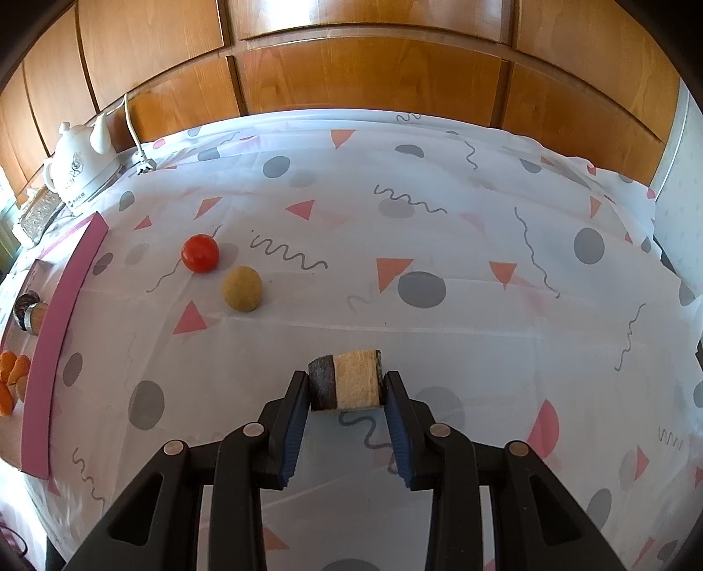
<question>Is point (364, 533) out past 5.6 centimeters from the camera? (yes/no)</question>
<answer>yes</answer>
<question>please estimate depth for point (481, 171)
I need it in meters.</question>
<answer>Roughly 0.222 meters from the viewpoint.</answer>
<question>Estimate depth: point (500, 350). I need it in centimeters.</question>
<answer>13.7 centimeters, roughly.</answer>
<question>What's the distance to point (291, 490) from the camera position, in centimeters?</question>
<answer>It's 10.1 centimeters away.</answer>
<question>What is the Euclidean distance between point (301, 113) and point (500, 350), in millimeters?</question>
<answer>Around 378 millimeters.</answer>
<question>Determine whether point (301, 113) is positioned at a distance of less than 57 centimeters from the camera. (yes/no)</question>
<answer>yes</answer>
